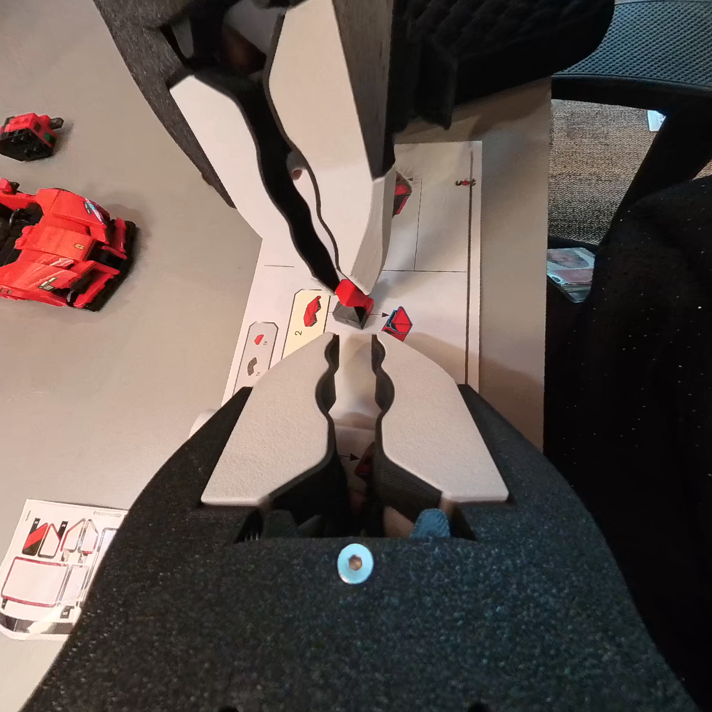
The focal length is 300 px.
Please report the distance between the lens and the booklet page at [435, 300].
roughly 15.6 cm
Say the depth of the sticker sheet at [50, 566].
roughly 14.3 cm
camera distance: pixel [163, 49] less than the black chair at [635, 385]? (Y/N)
Y
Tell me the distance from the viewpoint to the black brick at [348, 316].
roughly 15.1 cm
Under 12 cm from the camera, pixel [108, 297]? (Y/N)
N
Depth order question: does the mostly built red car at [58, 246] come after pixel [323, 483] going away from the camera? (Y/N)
Y
